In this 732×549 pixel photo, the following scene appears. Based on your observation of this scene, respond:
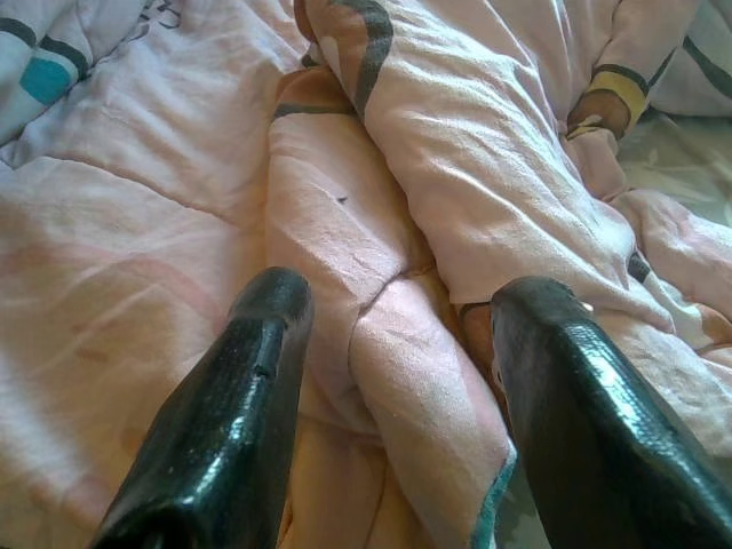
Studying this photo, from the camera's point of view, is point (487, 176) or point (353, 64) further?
point (353, 64)

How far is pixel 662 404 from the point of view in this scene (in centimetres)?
6.2

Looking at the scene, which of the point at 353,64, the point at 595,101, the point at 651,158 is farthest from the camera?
the point at 651,158

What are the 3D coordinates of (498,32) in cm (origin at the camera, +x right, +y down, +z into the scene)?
(6.0, -11.1, 21.1)

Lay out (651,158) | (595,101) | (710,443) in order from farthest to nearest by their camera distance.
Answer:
(651,158) → (595,101) → (710,443)

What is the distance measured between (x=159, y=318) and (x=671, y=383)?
0.176m

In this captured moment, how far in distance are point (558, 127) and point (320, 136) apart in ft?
0.493

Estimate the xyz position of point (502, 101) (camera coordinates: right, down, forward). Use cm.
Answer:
(5.3, -6.8, 18.2)

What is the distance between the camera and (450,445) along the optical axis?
0.113 m

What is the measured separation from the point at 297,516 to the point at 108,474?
0.213 ft

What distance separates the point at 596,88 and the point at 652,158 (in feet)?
0.268

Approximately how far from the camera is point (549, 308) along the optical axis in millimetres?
84

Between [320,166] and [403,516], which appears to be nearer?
[403,516]

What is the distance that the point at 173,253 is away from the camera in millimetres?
176

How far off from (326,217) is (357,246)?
0.057ft

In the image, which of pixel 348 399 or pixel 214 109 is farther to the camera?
pixel 214 109

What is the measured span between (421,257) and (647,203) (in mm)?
166

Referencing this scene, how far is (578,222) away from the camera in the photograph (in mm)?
166

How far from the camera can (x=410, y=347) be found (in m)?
0.127

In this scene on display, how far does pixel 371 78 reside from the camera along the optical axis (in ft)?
0.605

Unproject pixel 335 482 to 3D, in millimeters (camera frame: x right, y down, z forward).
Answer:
(-10, 63, 138)

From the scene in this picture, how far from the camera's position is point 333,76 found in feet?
0.715

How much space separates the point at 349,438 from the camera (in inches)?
5.72
